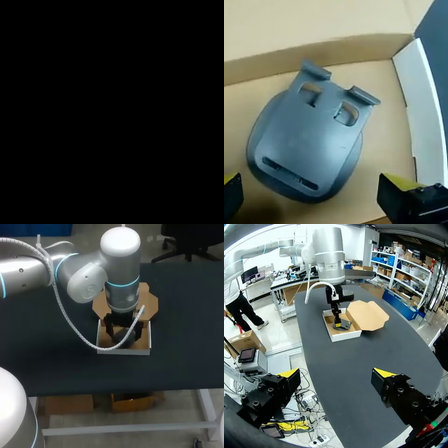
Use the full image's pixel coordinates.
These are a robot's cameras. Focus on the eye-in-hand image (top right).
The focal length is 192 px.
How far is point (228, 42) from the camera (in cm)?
11.6
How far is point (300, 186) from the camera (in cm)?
13.0
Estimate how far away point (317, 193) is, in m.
0.13
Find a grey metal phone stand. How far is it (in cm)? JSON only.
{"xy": [307, 139], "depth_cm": 13.4}
